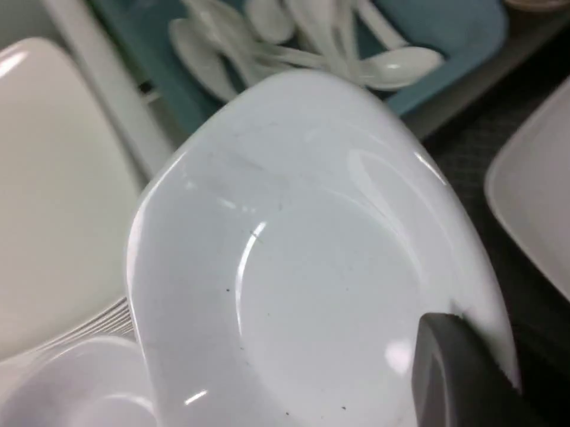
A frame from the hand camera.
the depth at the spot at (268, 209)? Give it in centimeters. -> 16.3 cm.
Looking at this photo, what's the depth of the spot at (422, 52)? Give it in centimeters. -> 42.9 cm.
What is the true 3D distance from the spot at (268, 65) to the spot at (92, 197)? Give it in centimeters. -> 18.5 cm.
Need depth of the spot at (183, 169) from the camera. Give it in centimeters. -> 16.2 cm.
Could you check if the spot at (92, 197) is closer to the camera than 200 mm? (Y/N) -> N.
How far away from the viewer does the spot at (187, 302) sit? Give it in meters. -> 0.174 m.
